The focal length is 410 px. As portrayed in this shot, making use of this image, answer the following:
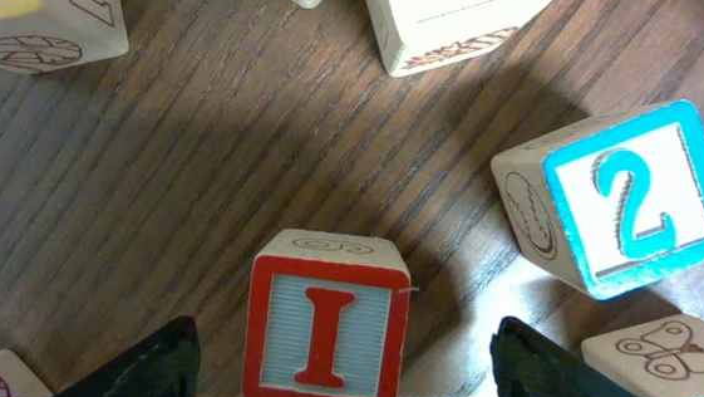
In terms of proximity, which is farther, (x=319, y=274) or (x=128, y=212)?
(x=128, y=212)

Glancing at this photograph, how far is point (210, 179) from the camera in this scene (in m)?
0.105

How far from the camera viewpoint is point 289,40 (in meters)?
0.103

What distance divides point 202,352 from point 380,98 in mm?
82

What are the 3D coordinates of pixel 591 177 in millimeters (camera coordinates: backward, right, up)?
(-76, 44, 4)

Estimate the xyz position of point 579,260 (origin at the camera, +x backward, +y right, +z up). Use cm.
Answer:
(-7.7, 4.2, -1.2)

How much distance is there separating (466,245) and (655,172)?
4.4 centimetres

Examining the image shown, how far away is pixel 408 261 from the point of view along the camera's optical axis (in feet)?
0.352

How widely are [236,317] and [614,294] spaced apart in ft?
0.285

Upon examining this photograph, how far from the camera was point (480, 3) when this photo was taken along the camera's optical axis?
0.073 metres

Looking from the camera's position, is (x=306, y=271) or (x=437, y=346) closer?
(x=306, y=271)

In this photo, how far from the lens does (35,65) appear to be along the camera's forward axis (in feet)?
0.321

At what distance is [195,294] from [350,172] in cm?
5.3

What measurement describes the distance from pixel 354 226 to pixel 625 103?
0.076 meters

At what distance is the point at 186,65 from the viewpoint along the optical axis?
4.07 inches

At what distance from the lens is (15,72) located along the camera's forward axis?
103 mm

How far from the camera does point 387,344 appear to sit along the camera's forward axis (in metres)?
0.077

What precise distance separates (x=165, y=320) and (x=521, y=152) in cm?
9.9

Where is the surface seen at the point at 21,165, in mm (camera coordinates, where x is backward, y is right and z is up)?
(-105, -88, 9)

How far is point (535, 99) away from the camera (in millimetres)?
104
